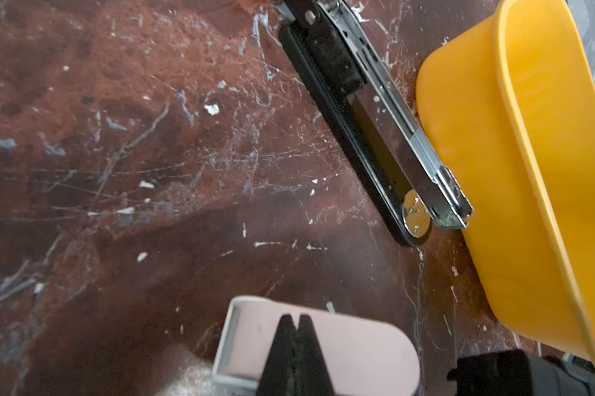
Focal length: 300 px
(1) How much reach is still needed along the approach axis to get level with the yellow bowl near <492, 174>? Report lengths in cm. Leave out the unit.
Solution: 9.6
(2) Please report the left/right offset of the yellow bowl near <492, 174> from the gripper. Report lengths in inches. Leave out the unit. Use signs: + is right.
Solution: 4.8
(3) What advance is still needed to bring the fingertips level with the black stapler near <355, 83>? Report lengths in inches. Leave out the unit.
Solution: 3.6
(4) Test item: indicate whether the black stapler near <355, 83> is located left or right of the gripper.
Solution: right
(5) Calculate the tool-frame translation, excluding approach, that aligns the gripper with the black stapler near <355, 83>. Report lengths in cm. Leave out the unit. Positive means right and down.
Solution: 3.2, -5.3
